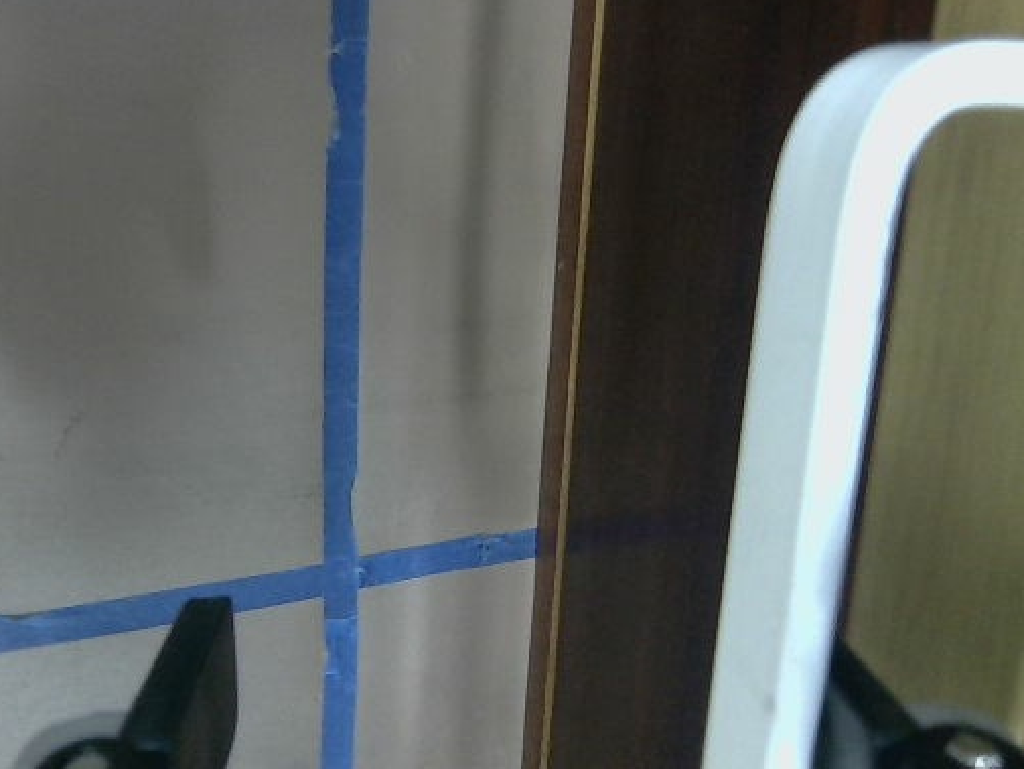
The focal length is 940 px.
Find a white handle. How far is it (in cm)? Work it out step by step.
Position in the image: (814, 406)
Endpoints: (709, 694), (952, 40)
Apparent size = √((952 - 709)² + (694 - 40)²) = 698 px
Actual size ≈ 10.0 cm
Depth = focal length × actual size / apparent size = 940 × 10.0 / 698 = 13.5 cm
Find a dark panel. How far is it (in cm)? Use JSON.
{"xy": [672, 199], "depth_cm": 22.6}
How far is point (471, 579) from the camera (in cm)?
28.7
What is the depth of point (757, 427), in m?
0.137
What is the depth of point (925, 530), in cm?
15.0
